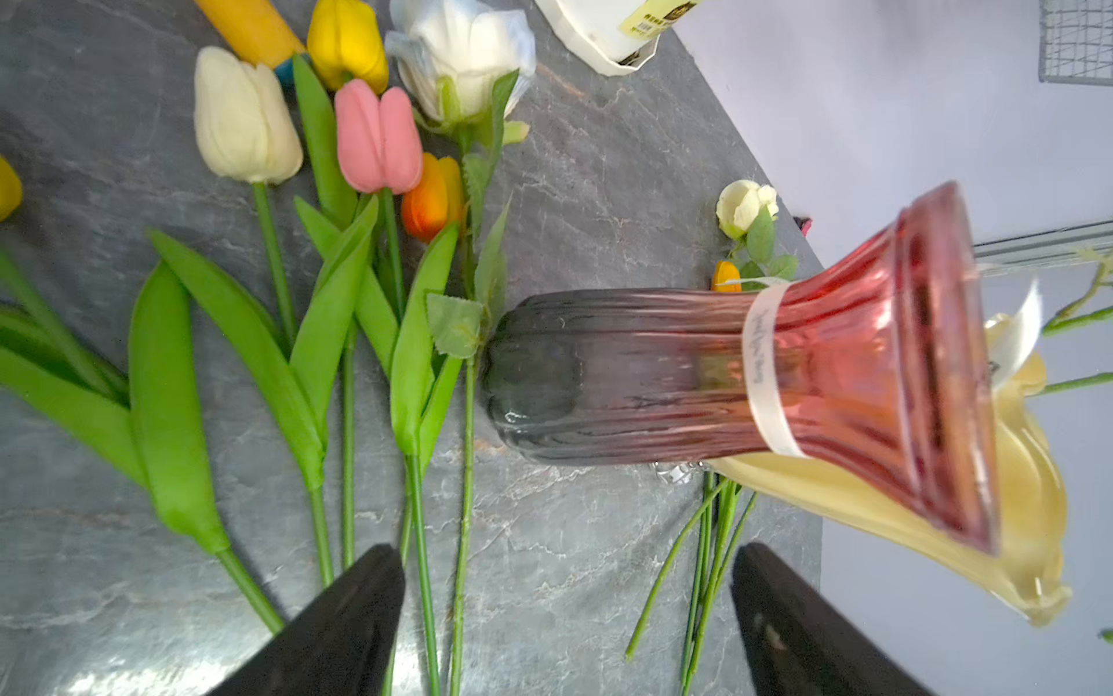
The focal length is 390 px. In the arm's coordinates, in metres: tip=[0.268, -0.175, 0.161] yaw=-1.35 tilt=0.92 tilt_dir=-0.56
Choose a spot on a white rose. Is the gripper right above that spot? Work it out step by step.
White rose: pixel (459, 53)
Going straight down, the gripper lands at: (369, 476)
Error right in the picture ≈ 0.012 m
Error up in the picture ≈ 0.194 m
Picture right, in the arm's axes = (cos(yaw), sin(yaw)) = (cos(-1.35), sin(-1.35)) = (0.219, -0.976)
Picture up, in the arm's axes = (-sin(yaw), cos(yaw)) = (0.976, 0.219)
Move = error right × picture right + error up × picture up = 0.012 × (0.219, -0.976) + 0.194 × (0.976, 0.219) = (0.192, 0.031) m
Goal = tip + move = (0.268, -0.175) + (0.192, 0.031) = (0.460, -0.144) m
Length of the move = √(0.192² + 0.031²) = 0.194 m
Lined up (within 0.02 m)? 0.194 ≥ 0.02, so no
